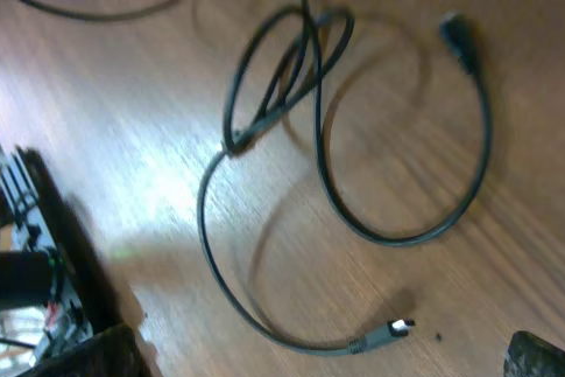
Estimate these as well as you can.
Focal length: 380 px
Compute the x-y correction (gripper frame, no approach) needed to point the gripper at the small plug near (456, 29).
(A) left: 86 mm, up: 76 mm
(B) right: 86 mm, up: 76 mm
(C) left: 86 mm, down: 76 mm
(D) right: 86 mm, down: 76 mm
B
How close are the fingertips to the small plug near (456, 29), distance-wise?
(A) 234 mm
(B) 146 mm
A
